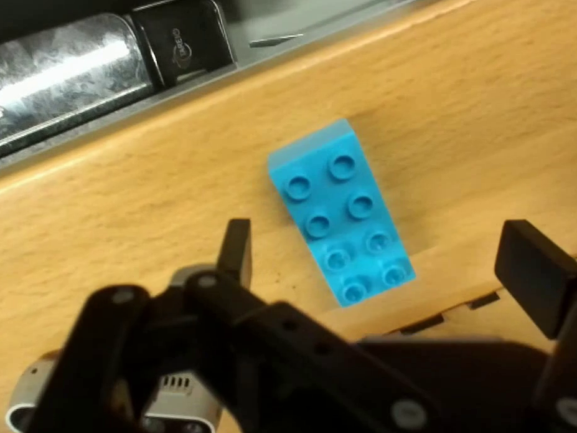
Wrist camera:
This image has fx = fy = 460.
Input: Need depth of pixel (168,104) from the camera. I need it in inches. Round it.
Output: 8 in
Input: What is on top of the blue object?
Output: raised round studs in two rows
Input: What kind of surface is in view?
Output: a light wooden surface
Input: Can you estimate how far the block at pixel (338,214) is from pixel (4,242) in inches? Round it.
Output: 6 in
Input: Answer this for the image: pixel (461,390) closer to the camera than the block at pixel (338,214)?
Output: yes
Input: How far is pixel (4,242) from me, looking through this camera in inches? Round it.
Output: 8 in
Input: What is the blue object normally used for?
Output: building things as a toy
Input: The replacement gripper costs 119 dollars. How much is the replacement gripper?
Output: The replacement gripper costs 119 dollars.
